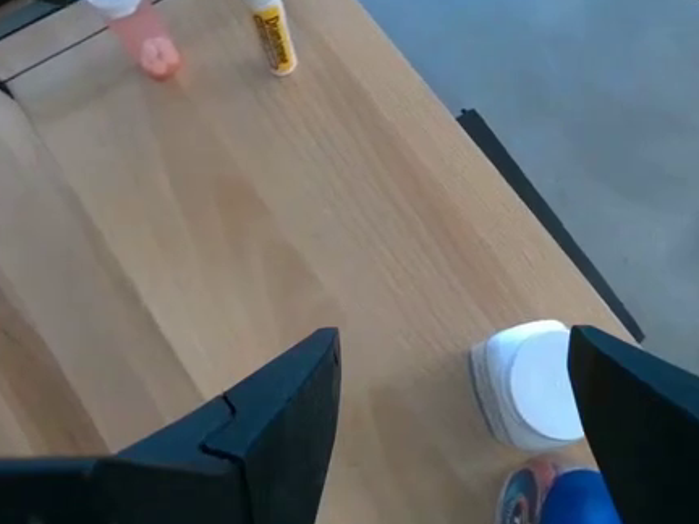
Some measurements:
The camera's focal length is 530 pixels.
**Question:** How far is the spot at <405, 476> from me, looking through this camera in centimeters? A rough figure will do.
**Answer:** 25 cm

**Question:** Camera-to-spot at <173, 78> range in centimeters? A rough figure will do.
**Answer:** 31 cm

**Question:** From the camera, how far is the white bottle located at <534, 382> in centimeters? A rough figure will do.
**Answer:** 18 cm

**Question:** Checking: how far is the spot at <25, 291> from my camera right now in centimeters? A rough figure will do.
**Answer:** 45 cm

**Question:** How far would I have to move to get from the spot at <173, 78> to the white bottle located at <534, 382> in a straight line in centimeters? A rough figure will do.
**Answer:** 26 cm

**Question:** Can you tell me whether the spot at <277, 424> or the spot at <84, 175> is closer to the camera?
**Answer:** the spot at <277, 424>

**Question:** Say the depth of the spot at <76, 253>. (in centimeters) A rough figure will do.
**Answer:** 45 cm

